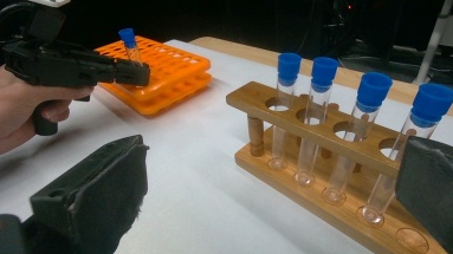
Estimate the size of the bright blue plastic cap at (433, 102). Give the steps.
Actual size ≈ 1.9 cm
Edges: (426, 120), (441, 85)
Size in pixels = √((441 - 426)² + (120 - 85)²) = 38 px
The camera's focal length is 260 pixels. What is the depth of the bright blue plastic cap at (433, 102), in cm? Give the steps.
Distance from the camera = focal length × actual size / size in pixels = 260 × 1.9 / 38 = 13.0 cm
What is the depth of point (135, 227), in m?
0.23
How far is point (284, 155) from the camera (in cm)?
23.9
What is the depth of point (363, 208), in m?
0.20
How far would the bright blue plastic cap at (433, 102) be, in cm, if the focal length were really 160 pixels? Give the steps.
Distance from the camera = focal length × actual size / size in pixels = 160 × 1.9 / 38 = 8.0 cm
